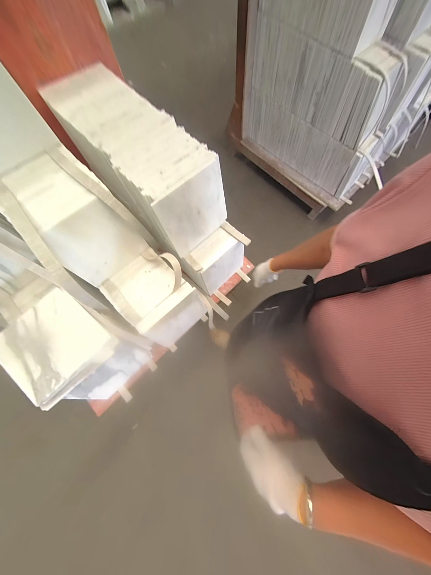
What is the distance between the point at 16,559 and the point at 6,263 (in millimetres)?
1713

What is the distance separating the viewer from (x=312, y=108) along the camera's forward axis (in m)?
1.295

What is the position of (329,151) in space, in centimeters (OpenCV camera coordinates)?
(83.5, -99.3, 135.1)

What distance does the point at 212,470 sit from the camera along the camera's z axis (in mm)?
1636

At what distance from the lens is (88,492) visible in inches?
53.67

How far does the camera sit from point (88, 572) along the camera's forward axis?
1144 millimetres

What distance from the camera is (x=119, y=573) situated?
1.156 meters

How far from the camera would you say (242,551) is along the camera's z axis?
125.3cm

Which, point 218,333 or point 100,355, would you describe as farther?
point 218,333

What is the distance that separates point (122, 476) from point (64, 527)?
0.371 metres

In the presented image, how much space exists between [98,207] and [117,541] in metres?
2.090

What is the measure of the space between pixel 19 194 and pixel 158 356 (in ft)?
2.794

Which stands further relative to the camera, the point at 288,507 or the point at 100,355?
the point at 100,355

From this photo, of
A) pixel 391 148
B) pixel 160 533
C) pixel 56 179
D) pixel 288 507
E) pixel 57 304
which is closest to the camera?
pixel 288 507

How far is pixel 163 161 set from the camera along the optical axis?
0.657 metres

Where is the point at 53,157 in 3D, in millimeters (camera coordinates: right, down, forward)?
(-550, -443, 628)

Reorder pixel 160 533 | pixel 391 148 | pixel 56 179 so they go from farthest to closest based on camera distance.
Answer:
pixel 391 148 > pixel 160 533 > pixel 56 179

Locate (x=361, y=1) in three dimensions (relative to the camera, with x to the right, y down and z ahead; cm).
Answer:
(89.1, -174.5, 112.8)

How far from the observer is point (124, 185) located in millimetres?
696

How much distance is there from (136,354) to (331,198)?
1.792m

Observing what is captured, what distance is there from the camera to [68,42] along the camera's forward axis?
0.644m

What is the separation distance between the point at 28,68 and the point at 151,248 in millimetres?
710

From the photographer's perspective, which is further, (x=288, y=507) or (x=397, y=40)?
(x=397, y=40)
